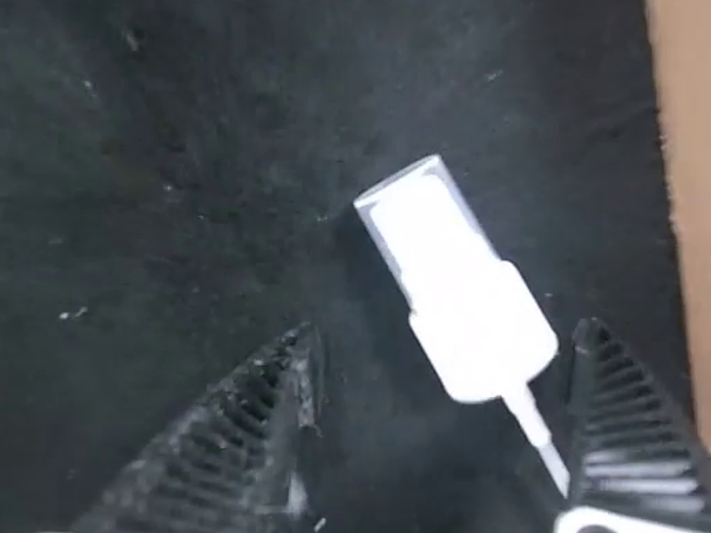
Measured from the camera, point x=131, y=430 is 0.139 m away.
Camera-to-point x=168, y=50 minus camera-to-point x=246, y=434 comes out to 0.027 m.
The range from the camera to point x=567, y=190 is 0.141 m.
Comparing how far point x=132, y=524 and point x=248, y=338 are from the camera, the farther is point x=248, y=338.
